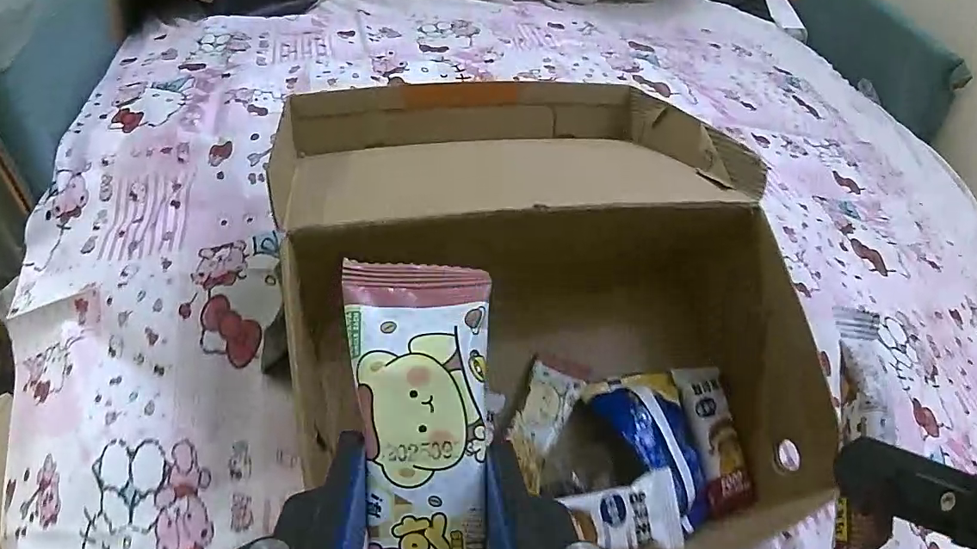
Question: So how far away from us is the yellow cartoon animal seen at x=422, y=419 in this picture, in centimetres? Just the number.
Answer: 12

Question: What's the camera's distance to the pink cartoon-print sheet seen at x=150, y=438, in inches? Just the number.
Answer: 12

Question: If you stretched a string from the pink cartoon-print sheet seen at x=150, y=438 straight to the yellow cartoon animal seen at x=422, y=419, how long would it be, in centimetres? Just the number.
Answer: 26

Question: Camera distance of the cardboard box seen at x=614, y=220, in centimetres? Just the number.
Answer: 27

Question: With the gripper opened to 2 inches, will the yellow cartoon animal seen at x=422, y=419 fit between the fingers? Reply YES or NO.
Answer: YES

